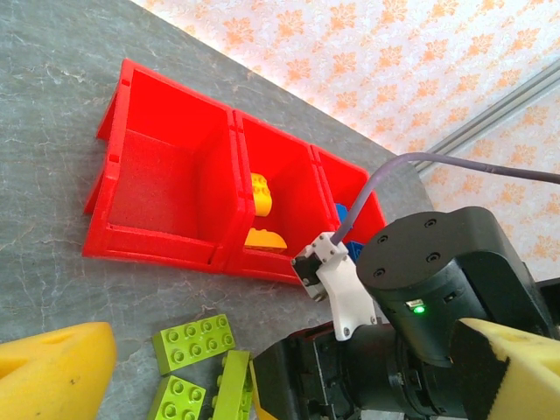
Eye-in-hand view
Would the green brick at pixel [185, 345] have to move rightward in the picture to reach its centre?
Yes
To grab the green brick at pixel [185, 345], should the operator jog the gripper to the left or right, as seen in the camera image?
Left
